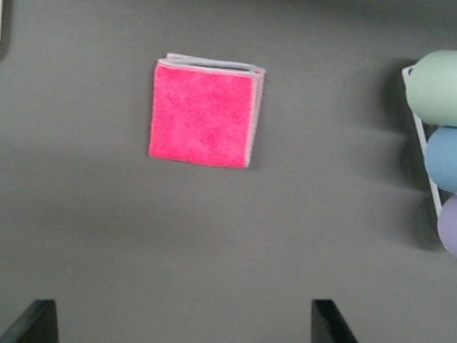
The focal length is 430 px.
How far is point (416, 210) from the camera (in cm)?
53.0
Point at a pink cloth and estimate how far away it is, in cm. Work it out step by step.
Location: (207, 99)
Opposite edges: (153, 104), (256, 118)
Size in pixels = sqrt((256 - 153)^2 + (118 - 104)^2) = 104 px
True size ≈ 12.2 cm
Distance = focal length * true size / size in pixels = 430 * 12.2 / 104 = 50.4 cm
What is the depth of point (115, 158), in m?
0.538
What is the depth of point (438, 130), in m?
0.452
